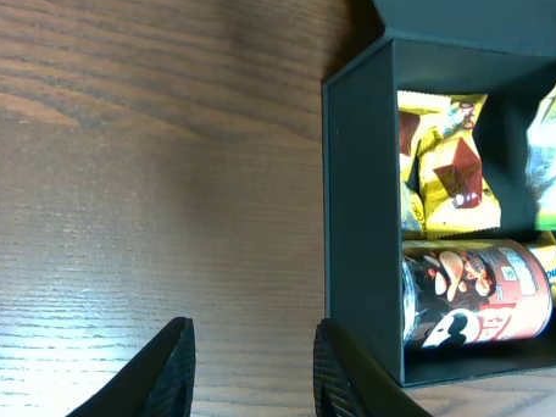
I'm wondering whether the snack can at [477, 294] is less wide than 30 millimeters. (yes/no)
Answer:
No.
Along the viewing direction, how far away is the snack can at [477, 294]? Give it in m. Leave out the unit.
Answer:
0.219
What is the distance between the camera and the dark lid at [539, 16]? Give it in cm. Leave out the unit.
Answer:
25.0
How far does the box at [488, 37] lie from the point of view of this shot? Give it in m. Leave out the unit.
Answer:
0.223
